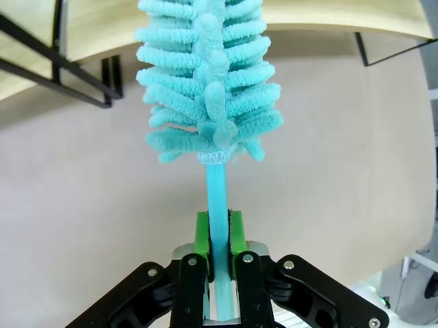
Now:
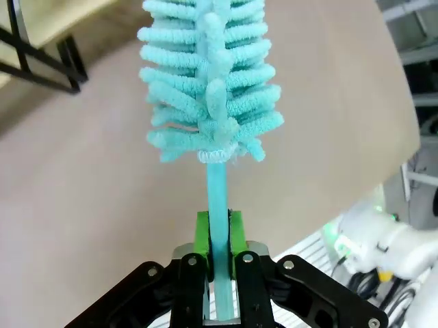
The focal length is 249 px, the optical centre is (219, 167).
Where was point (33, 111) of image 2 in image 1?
[60, 110]
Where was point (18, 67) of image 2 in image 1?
[48, 77]
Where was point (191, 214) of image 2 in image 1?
hidden
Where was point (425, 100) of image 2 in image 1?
out of view
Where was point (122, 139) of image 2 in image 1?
[141, 169]
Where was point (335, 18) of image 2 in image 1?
[385, 97]
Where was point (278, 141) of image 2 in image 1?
[295, 212]
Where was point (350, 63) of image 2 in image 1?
[387, 148]
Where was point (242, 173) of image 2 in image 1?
[251, 234]
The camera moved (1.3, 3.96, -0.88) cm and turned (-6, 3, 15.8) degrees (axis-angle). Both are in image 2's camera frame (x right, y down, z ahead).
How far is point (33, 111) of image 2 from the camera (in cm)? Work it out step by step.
Same point in image 1: (60, 110)
Lens distortion: too large to triangulate
Depth by eye ~ 29.5 cm
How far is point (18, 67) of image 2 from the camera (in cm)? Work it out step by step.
Same point in image 1: (48, 77)
Lens distortion: too large to triangulate
Depth by eye ~ 15.6 cm
